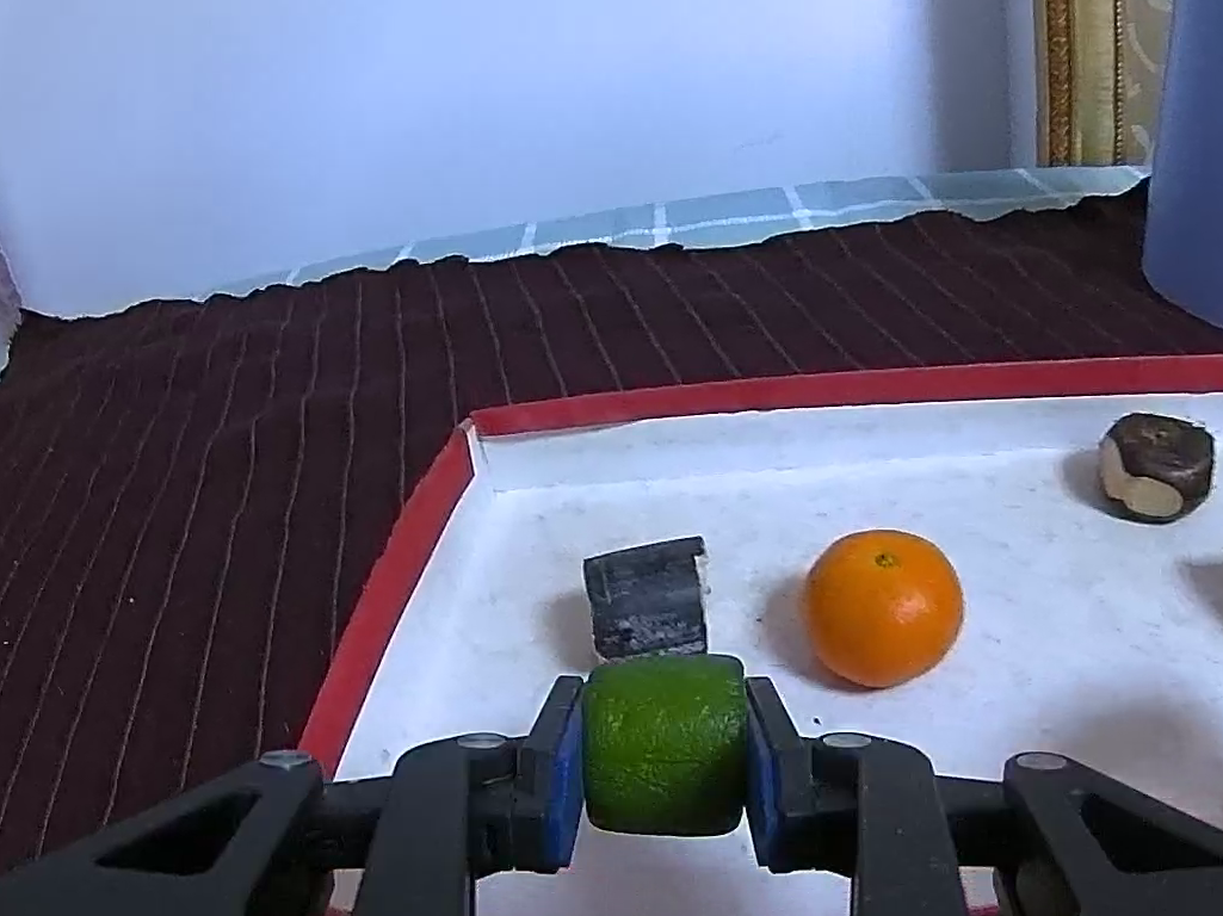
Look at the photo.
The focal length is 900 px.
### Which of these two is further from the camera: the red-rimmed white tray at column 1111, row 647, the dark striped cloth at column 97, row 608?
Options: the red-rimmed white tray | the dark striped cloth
the dark striped cloth

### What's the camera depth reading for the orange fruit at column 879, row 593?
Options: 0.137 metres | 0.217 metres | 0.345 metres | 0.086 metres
0.217 metres

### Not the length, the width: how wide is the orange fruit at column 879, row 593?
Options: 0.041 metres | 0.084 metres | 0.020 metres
0.041 metres

